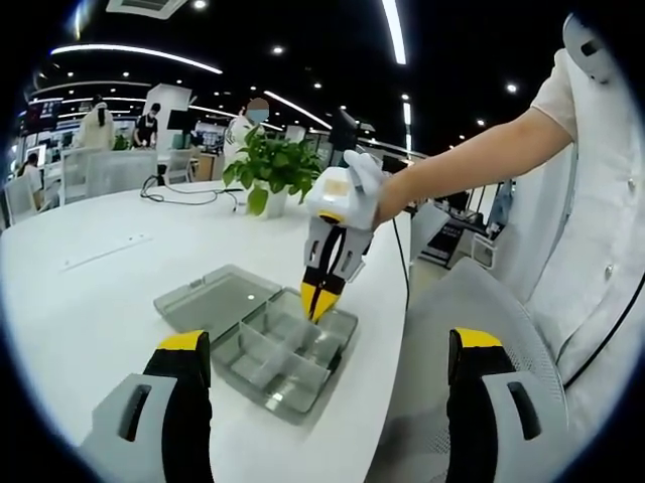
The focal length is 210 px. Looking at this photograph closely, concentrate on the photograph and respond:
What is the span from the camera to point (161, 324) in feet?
0.673

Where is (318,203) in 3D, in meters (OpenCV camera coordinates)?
(-0.008, -0.034, 0.200)

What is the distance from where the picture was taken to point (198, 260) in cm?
37.5

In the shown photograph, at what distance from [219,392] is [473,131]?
5.665 m

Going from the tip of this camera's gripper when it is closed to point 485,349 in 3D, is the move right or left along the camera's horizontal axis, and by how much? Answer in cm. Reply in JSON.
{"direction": "right", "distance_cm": 7.1}

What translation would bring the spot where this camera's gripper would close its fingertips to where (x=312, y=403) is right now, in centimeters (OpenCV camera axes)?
(-1.6, 8.5, 3.0)

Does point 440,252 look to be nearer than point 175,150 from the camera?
No

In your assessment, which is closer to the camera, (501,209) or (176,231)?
(176,231)

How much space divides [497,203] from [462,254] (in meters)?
0.905

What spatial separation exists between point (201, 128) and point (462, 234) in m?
5.972

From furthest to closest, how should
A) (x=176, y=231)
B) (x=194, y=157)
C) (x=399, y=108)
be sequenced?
(x=399, y=108)
(x=194, y=157)
(x=176, y=231)

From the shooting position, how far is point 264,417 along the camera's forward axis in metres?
0.149

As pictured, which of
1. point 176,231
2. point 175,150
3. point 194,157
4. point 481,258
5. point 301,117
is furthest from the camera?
point 301,117

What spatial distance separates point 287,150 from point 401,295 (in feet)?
1.799

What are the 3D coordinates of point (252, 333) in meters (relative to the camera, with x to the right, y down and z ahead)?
(-0.080, 0.100, 0.201)

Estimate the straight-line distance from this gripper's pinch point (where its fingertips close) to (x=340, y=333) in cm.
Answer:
15.2

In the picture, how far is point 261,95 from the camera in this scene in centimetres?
431.3

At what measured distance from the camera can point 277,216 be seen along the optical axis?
753mm

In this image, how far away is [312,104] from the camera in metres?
4.622

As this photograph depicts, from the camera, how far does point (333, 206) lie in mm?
197

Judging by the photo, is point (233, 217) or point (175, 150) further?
point (175, 150)

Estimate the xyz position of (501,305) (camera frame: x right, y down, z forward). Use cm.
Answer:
(22.6, 8.5, 19.7)

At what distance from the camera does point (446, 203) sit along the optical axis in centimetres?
295.2

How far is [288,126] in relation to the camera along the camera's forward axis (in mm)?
5183

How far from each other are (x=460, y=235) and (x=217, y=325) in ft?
10.303

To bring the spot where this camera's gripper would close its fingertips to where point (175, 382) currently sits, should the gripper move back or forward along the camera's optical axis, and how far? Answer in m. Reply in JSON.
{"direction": "back", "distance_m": 0.066}

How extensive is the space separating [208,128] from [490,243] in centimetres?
619.5
